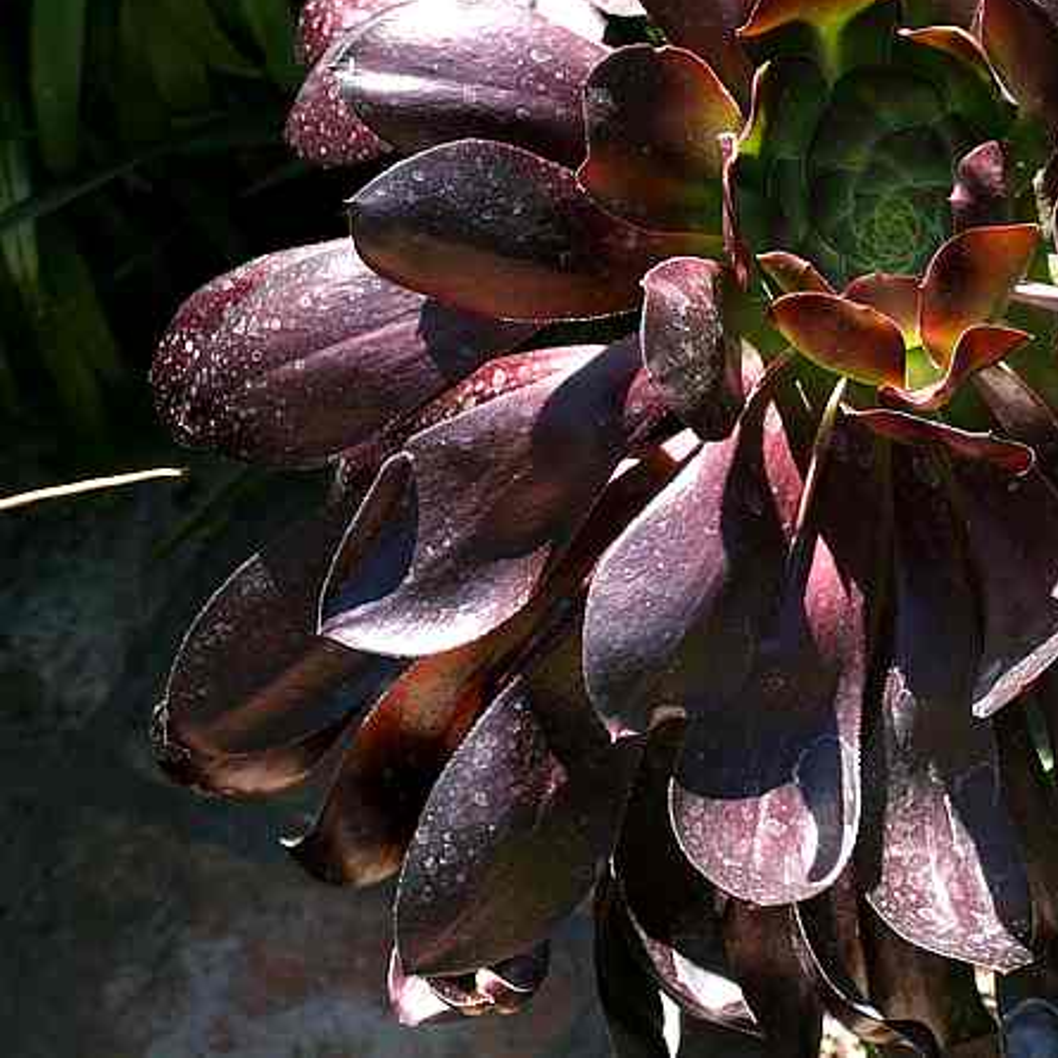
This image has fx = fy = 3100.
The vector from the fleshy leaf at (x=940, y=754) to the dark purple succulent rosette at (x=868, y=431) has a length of 5.8 cm.
